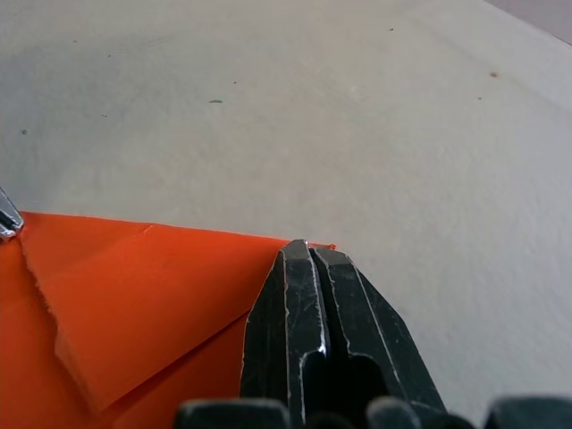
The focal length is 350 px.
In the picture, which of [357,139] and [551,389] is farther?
[357,139]

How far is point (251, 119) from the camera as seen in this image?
0.145 m

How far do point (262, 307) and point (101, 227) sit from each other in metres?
0.065

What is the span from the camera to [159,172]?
0.126 metres

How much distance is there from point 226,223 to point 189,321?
36 millimetres

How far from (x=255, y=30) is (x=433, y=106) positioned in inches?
3.87

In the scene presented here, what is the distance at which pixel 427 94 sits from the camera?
162mm

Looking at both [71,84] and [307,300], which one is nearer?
[307,300]

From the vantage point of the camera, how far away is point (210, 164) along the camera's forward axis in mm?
130

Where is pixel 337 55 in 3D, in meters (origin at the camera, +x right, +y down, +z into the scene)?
(0.025, -0.078, 0.174)

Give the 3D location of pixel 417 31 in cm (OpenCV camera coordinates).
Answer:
(7.2, -9.9, 19.0)

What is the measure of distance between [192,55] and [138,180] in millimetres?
76

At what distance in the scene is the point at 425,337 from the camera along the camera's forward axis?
9.6 centimetres

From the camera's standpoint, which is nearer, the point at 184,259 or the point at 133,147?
the point at 184,259

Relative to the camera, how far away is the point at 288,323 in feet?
0.201

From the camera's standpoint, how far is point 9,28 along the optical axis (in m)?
0.167

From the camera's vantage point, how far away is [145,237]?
0.104 m

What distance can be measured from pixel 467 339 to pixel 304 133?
92 mm

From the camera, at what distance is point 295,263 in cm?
7.7

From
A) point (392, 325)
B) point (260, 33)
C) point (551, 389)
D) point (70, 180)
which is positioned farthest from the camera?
point (260, 33)

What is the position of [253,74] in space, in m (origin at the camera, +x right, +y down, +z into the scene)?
(-0.015, -0.064, 0.161)

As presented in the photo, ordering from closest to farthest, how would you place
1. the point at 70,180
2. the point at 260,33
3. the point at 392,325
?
1. the point at 392,325
2. the point at 70,180
3. the point at 260,33
